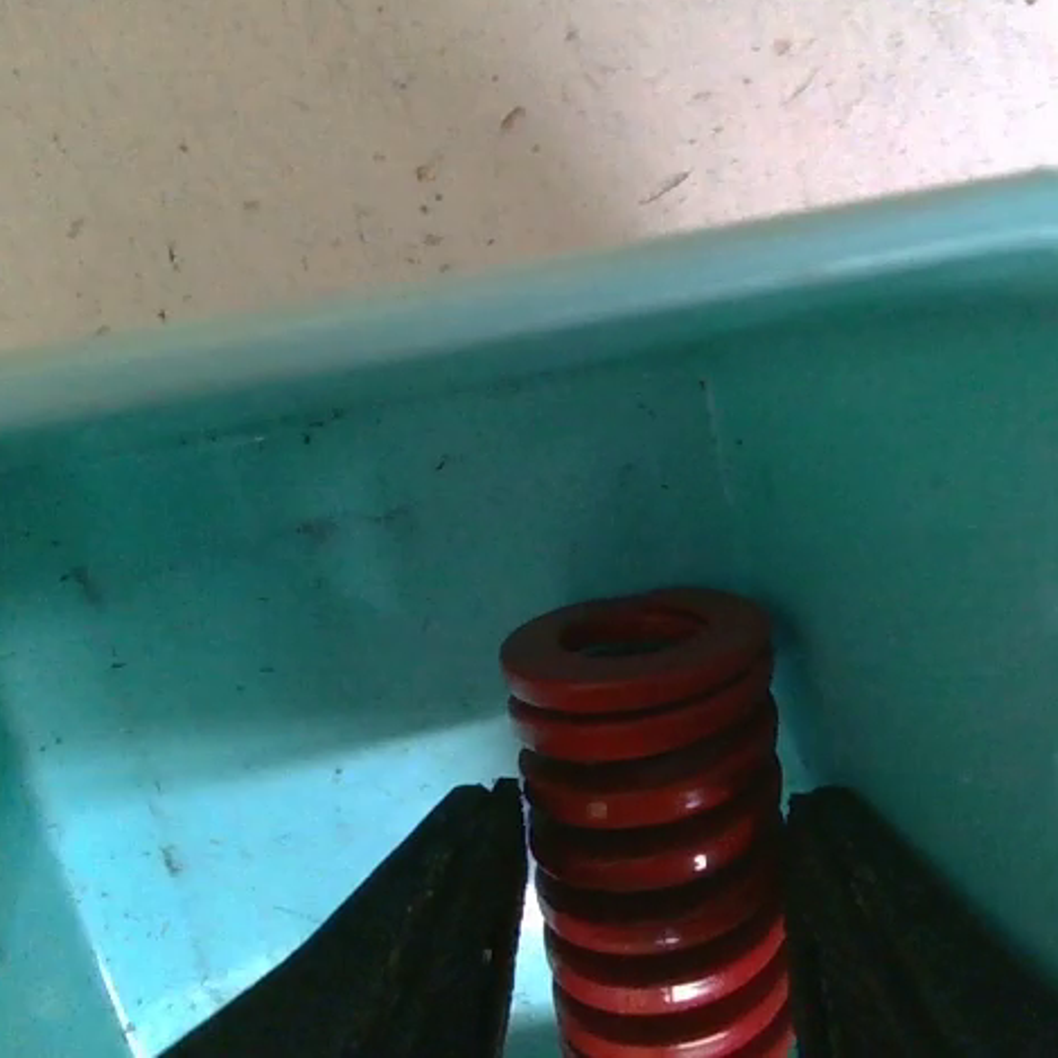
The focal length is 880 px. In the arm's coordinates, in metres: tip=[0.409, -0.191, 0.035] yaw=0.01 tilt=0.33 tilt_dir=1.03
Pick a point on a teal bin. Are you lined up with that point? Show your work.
Teal bin: at (233, 556)
Going straight down, the gripper lands at: (635, 749)
Offset right in the picture ≈ -0.047 m
Offset up in the picture ≈ 0.029 m
Picture right, in the arm's axes = (cos(yaw), sin(yaw)) = (cos(0.01), sin(0.01)) = (1.000, 0.010)
Picture up, in the arm's axes = (-sin(yaw), cos(yaw)) = (-0.010, 1.000)
Move = offset right × picture right + offset up × picture up = -0.047 × (1.000, 0.010) + 0.029 × (-0.010, 1.000) = (-0.047, 0.029) m
Goal = tip + move = (0.409, -0.191) + (-0.047, 0.029) = (0.362, -0.162) m
Distance to move = √((-0.047)² + 0.029²) = 0.055 m
Lined up (within 0.02 m)? 0.055 ≥ 0.02, so no
